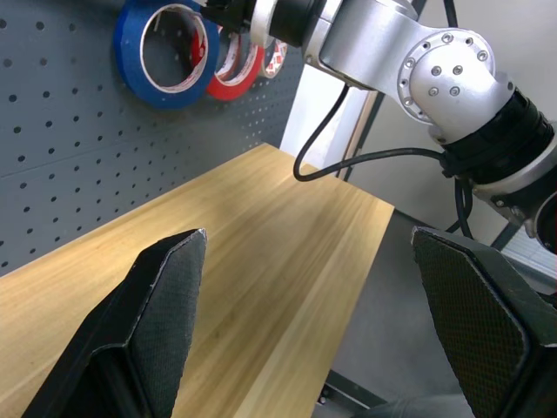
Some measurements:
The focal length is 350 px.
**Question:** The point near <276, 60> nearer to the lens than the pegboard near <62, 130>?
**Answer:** No.

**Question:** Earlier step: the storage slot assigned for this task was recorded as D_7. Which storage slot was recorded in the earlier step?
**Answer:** D_7

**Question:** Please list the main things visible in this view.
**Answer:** Tape rolls, perforated panel, tabletop, robot arm, cable, gripper fingers

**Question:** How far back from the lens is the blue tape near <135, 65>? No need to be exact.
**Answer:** 11in.

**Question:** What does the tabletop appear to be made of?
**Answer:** Light-coloured wood

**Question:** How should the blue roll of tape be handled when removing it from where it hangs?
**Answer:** Grip it gently by its outer edge and ease it away without disturbing the neighbouring rolls.

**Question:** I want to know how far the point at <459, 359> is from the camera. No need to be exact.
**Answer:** 3in.

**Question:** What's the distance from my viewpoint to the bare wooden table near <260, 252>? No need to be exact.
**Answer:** 17in.

